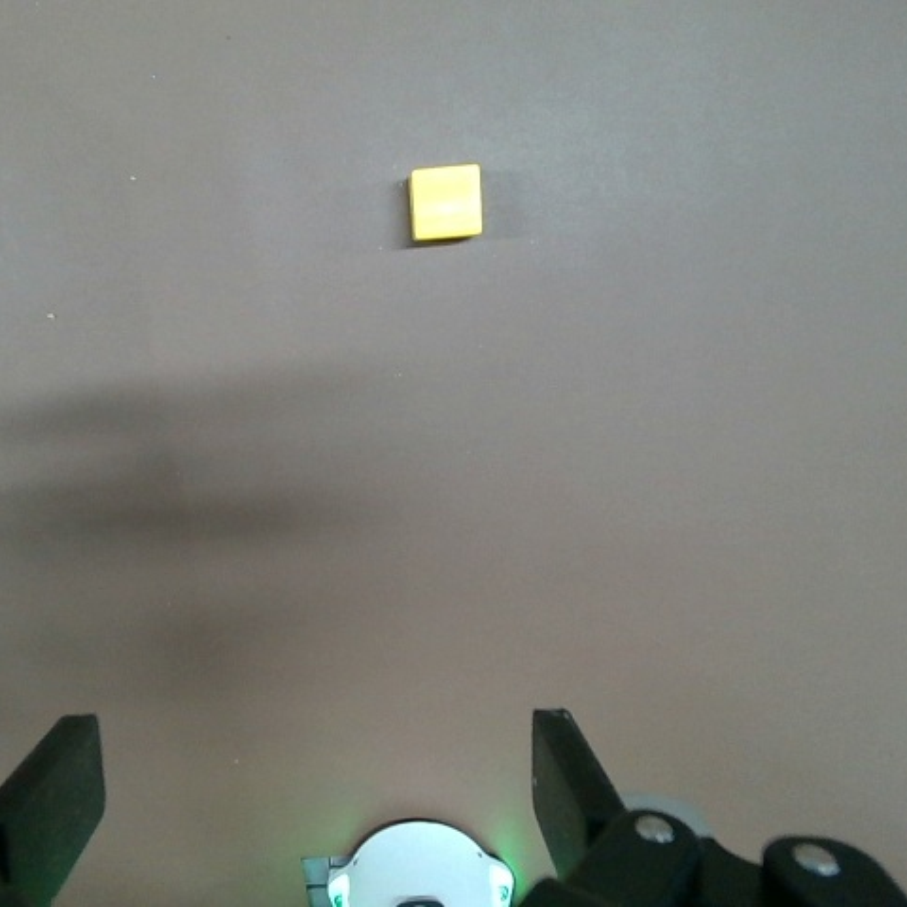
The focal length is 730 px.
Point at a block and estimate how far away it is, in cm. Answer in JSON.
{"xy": [446, 201], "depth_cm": 55.3}
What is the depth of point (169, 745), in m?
0.72
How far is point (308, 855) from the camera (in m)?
0.75
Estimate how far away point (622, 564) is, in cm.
65.1
